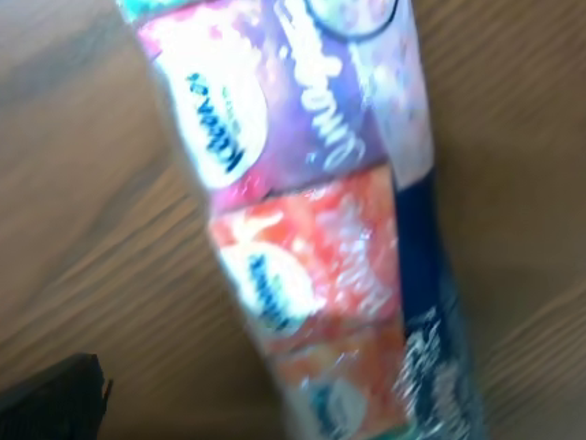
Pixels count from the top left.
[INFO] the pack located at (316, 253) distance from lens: 14 cm
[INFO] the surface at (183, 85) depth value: 11 cm
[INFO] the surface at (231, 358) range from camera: 21 cm
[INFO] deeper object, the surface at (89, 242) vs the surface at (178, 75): The surface at (89, 242)
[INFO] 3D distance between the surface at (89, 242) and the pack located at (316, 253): 10 cm
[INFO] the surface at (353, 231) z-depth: 14 cm
